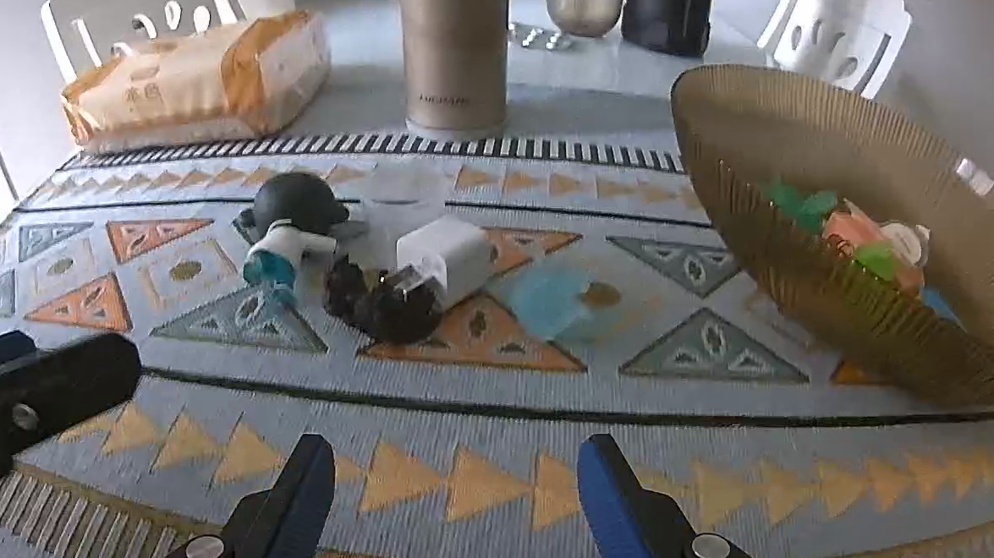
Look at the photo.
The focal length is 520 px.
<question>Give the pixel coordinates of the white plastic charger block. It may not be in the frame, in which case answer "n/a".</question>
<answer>442,259</answer>
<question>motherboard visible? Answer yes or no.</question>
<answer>No.</answer>
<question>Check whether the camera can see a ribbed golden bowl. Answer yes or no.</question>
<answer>Yes.</answer>
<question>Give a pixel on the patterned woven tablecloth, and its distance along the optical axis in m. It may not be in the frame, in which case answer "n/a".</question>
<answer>489,474, 0.16 metres</answer>
